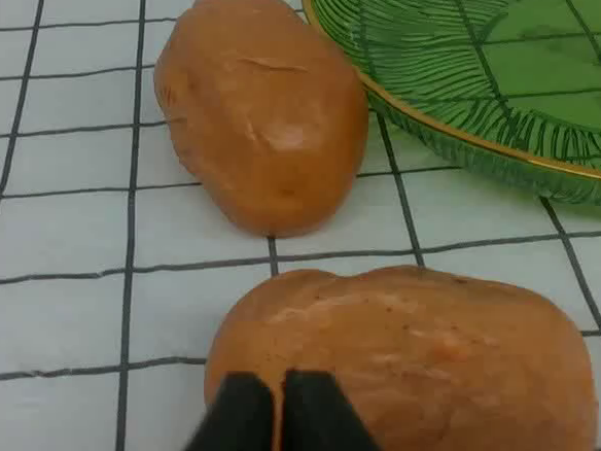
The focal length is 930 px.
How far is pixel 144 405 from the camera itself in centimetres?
26.4

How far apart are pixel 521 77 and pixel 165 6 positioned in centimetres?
16.3

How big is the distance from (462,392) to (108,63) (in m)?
0.246

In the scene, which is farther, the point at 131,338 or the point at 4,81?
the point at 4,81

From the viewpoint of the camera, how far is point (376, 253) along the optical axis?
12.11 inches

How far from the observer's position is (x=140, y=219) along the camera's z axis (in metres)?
0.320

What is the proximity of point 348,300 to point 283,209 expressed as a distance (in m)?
0.087

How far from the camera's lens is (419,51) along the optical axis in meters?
0.389

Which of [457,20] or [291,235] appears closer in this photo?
[291,235]

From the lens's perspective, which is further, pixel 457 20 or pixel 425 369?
pixel 457 20

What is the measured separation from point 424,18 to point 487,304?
224 mm

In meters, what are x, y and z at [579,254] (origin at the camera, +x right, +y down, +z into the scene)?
(0.090, 0.009, 0.307)

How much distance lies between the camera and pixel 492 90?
0.371m

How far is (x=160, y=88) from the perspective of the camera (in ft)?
1.041

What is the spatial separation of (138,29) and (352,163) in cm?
15.9

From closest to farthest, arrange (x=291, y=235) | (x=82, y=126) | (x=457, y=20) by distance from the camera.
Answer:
(x=291, y=235), (x=82, y=126), (x=457, y=20)

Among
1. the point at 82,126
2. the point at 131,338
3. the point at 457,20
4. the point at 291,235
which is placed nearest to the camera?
the point at 131,338

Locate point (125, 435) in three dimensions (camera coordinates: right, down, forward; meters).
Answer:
(-0.049, 0.058, 0.257)

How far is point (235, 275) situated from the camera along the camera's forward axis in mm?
300

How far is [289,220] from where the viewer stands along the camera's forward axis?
0.296 m

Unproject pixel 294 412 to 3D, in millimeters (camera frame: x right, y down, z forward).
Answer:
(-1, 21, 105)

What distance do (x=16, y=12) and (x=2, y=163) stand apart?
0.111m

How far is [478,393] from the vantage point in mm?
201
